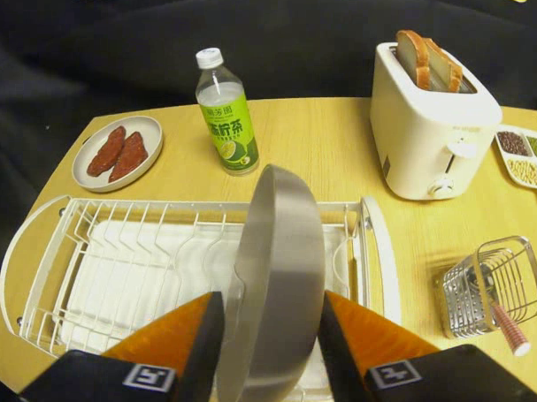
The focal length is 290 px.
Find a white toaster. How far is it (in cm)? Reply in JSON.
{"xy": [432, 124], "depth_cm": 25.5}
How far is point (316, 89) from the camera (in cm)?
58.7
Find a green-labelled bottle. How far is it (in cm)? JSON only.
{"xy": [226, 112], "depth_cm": 33.1}
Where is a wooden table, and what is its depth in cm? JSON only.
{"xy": [334, 137], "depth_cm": 47.0}
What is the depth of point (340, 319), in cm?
11.0
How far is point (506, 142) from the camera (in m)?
0.387
